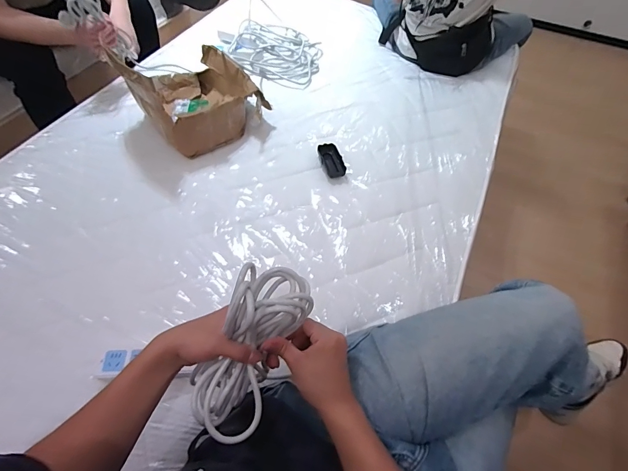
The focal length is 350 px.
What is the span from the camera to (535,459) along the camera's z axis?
40.02 inches

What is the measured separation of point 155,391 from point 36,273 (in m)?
0.536

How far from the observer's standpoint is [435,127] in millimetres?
1039

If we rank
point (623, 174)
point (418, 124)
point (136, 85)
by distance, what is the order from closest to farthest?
point (136, 85)
point (418, 124)
point (623, 174)

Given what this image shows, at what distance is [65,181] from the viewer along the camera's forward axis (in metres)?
0.881

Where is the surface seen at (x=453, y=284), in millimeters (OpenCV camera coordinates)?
(300, 104, 748)

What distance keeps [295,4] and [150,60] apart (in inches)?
26.43

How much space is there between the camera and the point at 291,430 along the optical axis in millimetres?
441

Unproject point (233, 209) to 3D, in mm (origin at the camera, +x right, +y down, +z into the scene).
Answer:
(-191, -60, 821)

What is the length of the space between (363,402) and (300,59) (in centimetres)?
110.8

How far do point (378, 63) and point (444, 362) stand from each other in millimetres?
1108

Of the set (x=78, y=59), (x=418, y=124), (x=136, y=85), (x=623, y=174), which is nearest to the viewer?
(x=136, y=85)

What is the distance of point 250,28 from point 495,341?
3.975ft

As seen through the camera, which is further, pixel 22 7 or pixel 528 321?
pixel 22 7

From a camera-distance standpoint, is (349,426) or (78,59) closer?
(349,426)

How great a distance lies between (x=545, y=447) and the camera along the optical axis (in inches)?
40.14

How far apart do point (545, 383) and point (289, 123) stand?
2.793 ft

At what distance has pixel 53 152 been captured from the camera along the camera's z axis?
3.009ft

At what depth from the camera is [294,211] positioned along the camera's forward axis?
2.704 ft

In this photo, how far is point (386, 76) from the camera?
3.908 ft

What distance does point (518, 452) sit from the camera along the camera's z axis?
1033mm

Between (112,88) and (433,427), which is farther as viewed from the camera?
(112,88)

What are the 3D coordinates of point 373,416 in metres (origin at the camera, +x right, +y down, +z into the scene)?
(0.077, 0.237, 0.454)
